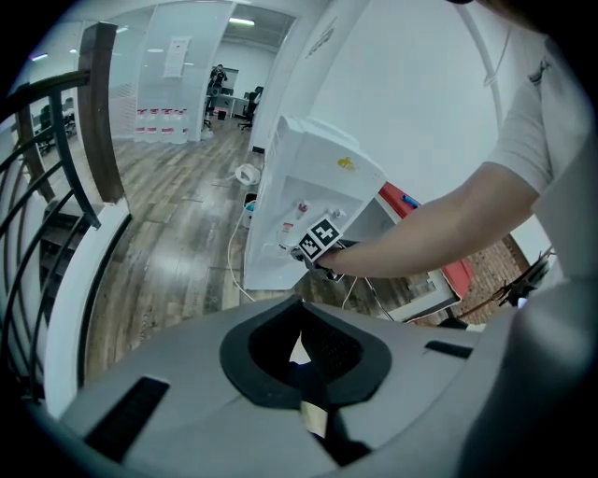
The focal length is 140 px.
Relative to the camera, point (283,118) sits at a depth of 0.306 m.
Between the dispenser at (307,205) and point (299,170), the nearer to the camera turns out to be point (299,170).
The distance separating point (299,170) and point (381,221) is roughly 1.140 m.
The distance from the camera to point (227,204) is 1.157 m.
